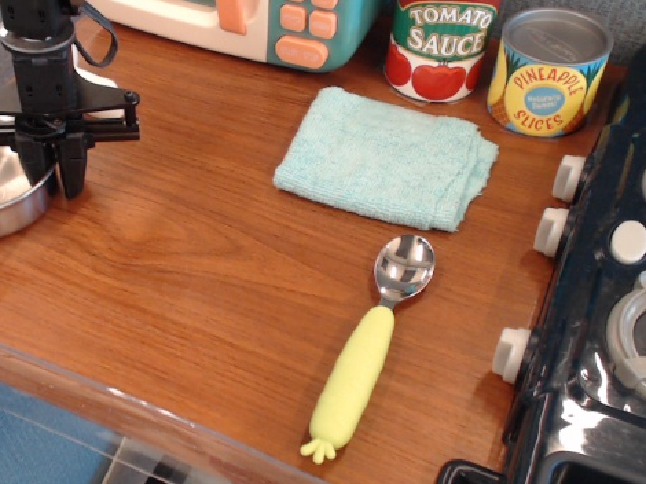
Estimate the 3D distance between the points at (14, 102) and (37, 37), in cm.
5.1
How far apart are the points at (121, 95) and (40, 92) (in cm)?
4.8
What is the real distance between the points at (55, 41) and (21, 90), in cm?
3.7
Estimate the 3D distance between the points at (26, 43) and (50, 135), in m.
0.067
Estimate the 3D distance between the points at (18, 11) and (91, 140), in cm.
9.2
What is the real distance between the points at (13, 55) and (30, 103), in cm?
3.1
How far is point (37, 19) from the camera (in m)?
0.429
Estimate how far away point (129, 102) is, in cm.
48.1
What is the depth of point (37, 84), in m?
0.456
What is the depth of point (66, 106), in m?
0.468
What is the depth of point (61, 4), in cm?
43.4
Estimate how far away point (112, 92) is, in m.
0.486
